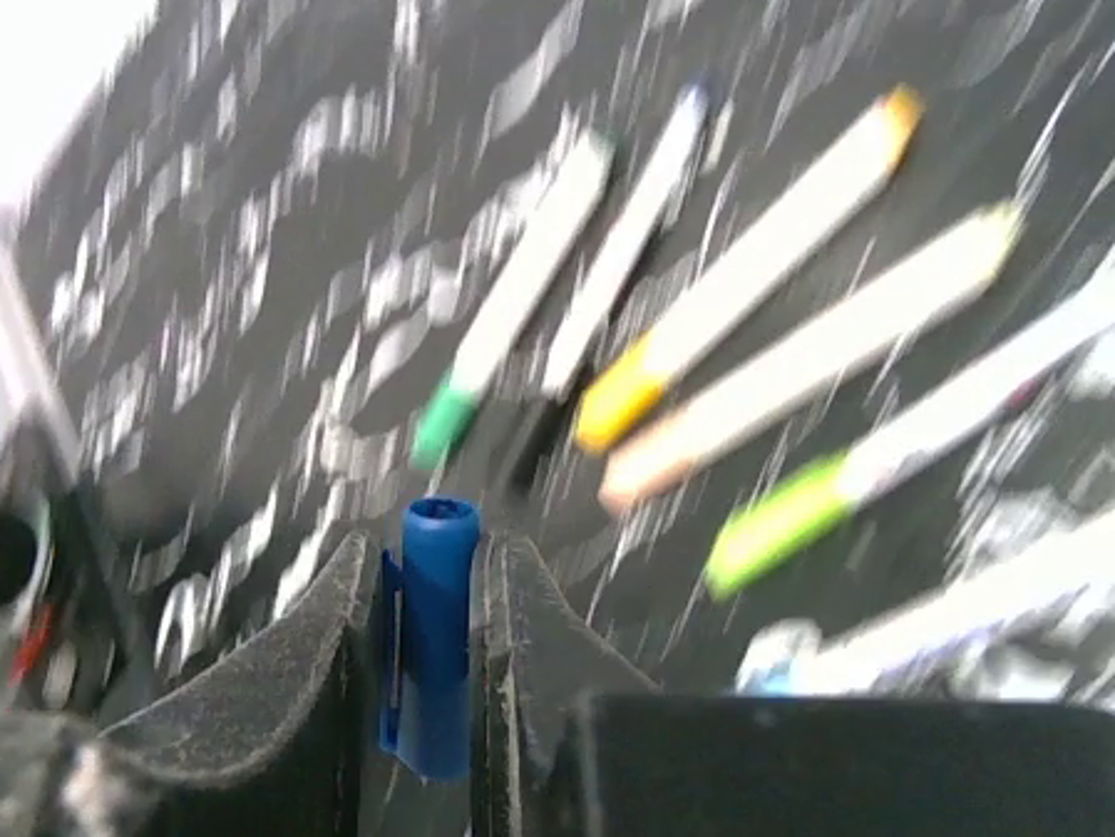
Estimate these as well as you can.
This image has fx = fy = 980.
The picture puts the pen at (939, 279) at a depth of 24 centimeters.
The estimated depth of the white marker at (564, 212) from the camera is 33 centimeters.
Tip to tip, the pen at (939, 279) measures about 13 centimeters.
